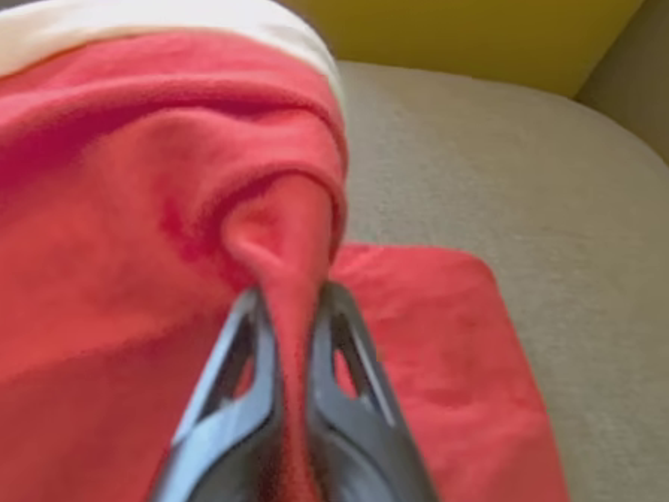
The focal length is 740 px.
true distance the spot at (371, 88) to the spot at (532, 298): 150 millimetres.
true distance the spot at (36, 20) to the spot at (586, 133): 356 millimetres.
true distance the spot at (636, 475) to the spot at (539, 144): 191 millimetres.
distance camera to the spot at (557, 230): 363 millimetres.
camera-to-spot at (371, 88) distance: 407 millimetres.
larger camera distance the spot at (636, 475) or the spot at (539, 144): The spot at (539, 144).
